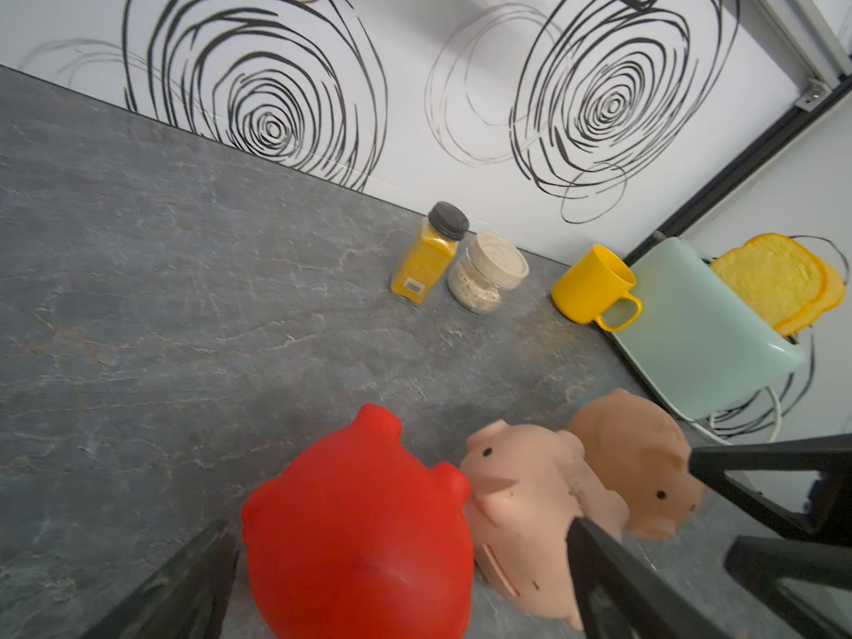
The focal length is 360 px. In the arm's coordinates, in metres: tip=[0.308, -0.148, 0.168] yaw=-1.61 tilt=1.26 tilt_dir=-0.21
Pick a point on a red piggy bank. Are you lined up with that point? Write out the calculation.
Red piggy bank: pixel (354, 526)
Spot straight below the gripper: (309, 580)
Offset right in the picture ≈ 0.013 m
Offset up in the picture ≈ 0.017 m
Picture right, in the arm's axes = (cos(yaw), sin(yaw)) = (cos(-1.61), sin(-1.61)) = (-0.039, -0.999)
Picture up, in the arm's axes = (-sin(yaw), cos(yaw)) = (0.999, -0.039)
Move = offset right × picture right + offset up × picture up = 0.013 × (-0.039, -0.999) + 0.017 × (0.999, -0.039) = (0.016, -0.014) m
Target = tip + move = (0.308, -0.148) + (0.016, -0.014) = (0.324, -0.162) m
Distance to move = √(0.016² + (-0.014)²) = 0.021 m
Lined up (within 0.02 m)? 0.021 ≥ 0.02, so no
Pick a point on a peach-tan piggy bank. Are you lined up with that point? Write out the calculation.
Peach-tan piggy bank: pixel (535, 484)
Spot straight below the gripper: (309, 580)
Offset right in the picture ≈ 0.135 m
Offset up in the picture ≈ 0.055 m
Picture right, in the arm's axes = (cos(yaw), sin(yaw)) = (cos(-1.61), sin(-1.61)) = (-0.039, -0.999)
Picture up, in the arm's axes = (-sin(yaw), cos(yaw)) = (0.999, -0.039)
Move = offset right × picture right + offset up × picture up = 0.135 × (-0.039, -0.999) + 0.055 × (0.999, -0.039) = (0.050, -0.137) m
Target = tip + move = (0.308, -0.148) + (0.050, -0.137) = (0.358, -0.285) m
Distance to move = √(0.050² + (-0.137)²) = 0.146 m
Lined up (within 0.02 m)? 0.146 ≥ 0.02, so no
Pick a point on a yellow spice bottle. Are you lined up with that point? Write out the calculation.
Yellow spice bottle: pixel (428, 256)
Spot straight below the gripper: (309, 580)
Offset right in the picture ≈ 0.088 m
Offset up in the picture ≈ 0.277 m
Picture right, in the arm's axes = (cos(yaw), sin(yaw)) = (cos(-1.61), sin(-1.61)) = (-0.039, -0.999)
Picture up, in the arm's axes = (-sin(yaw), cos(yaw)) = (0.999, -0.039)
Move = offset right × picture right + offset up × picture up = 0.088 × (-0.039, -0.999) + 0.277 × (0.999, -0.039) = (0.273, -0.099) m
Target = tip + move = (0.308, -0.148) + (0.273, -0.099) = (0.581, -0.247) m
Distance to move = √(0.273² + (-0.099)²) = 0.290 m
Lined up (within 0.02 m)? 0.290 ≥ 0.02, so no
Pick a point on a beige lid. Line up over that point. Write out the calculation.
Beige lid: pixel (496, 258)
Spot straight below the gripper: (309, 580)
Offset right in the picture ≈ 0.177 m
Offset up in the picture ≈ 0.312 m
Picture right, in the arm's axes = (cos(yaw), sin(yaw)) = (cos(-1.61), sin(-1.61)) = (-0.039, -0.999)
Picture up, in the arm's axes = (-sin(yaw), cos(yaw)) = (0.999, -0.039)
Move = offset right × picture right + offset up × picture up = 0.177 × (-0.039, -0.999) + 0.312 × (0.999, -0.039) = (0.305, -0.189) m
Target = tip + move = (0.308, -0.148) + (0.305, -0.189) = (0.613, -0.337) m
Distance to move = √(0.305² + (-0.189)²) = 0.359 m
Already lined up (within 0.02 m)? 0.359 ≥ 0.02, so no
